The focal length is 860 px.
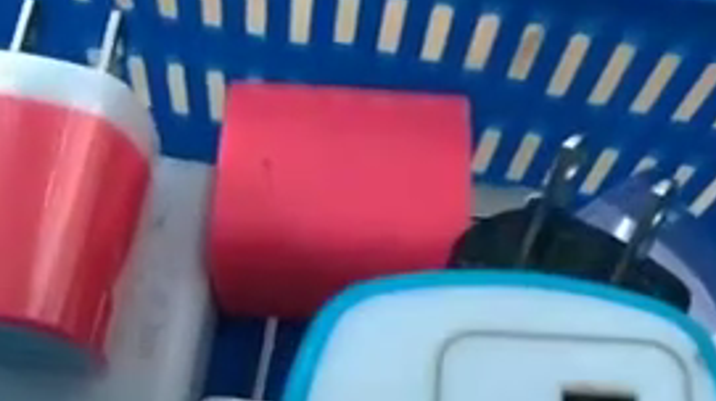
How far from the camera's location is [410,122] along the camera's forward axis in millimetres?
130

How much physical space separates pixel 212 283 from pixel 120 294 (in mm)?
15

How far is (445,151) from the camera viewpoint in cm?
12.9

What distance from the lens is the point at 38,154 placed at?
0.341ft

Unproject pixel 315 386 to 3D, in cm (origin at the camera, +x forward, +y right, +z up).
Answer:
(6.4, -0.3, -1.4)

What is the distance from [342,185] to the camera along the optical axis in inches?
4.94

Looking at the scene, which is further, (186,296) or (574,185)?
(574,185)

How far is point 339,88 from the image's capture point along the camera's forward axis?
133 mm

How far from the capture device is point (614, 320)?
0.219 ft

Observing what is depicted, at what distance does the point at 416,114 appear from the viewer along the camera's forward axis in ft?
0.428

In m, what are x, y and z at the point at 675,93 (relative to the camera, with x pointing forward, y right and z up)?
(0.132, 0.048, 0.016)

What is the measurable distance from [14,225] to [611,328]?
0.231 feet

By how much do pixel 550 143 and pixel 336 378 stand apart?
91 millimetres

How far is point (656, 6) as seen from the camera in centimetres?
12.1

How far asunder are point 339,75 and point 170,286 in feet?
0.139

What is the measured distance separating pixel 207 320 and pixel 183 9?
0.047 metres

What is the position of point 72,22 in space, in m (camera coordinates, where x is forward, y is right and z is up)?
(0.134, -0.043, 0.027)

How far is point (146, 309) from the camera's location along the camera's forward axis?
126 mm
